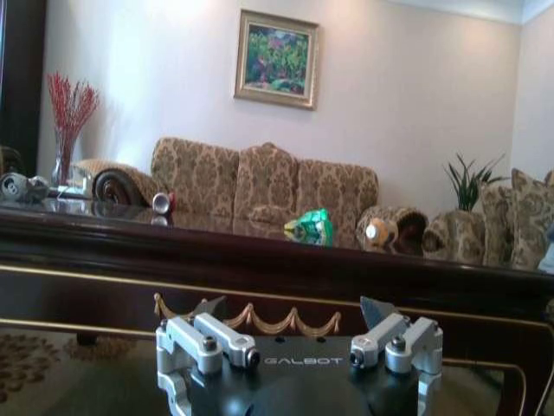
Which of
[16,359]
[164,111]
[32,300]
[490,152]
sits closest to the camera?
[32,300]

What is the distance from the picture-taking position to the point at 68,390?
3.351 ft

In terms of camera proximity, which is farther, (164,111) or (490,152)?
(490,152)

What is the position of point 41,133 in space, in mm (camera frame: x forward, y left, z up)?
(2643, 2257, 552)

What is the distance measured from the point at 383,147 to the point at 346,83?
24.97 inches

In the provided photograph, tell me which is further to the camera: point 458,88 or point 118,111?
point 458,88

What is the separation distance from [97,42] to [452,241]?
327.6cm

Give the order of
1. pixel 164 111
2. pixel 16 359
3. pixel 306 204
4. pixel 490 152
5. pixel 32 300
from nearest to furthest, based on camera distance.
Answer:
1. pixel 32 300
2. pixel 16 359
3. pixel 306 204
4. pixel 164 111
5. pixel 490 152

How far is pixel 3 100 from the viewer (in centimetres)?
226.4

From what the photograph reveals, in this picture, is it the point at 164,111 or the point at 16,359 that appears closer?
the point at 16,359

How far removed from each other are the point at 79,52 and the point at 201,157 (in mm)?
1468

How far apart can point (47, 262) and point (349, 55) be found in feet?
9.491

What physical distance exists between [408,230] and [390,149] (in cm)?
118.3

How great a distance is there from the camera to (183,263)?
2.221 ft

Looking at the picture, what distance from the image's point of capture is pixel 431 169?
9.790 ft

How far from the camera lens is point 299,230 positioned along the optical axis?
1.015 meters

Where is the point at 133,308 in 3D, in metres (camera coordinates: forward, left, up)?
(0.680, 0.356, -0.176)

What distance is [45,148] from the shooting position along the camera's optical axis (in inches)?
104.33

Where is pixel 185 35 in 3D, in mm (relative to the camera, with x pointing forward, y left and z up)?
(2761, 929, 1307)

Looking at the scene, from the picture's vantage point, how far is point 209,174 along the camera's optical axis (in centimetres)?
247.0

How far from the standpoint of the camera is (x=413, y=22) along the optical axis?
296.0cm

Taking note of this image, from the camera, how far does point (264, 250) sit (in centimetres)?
67.2

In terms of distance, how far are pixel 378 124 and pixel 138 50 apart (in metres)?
2.478
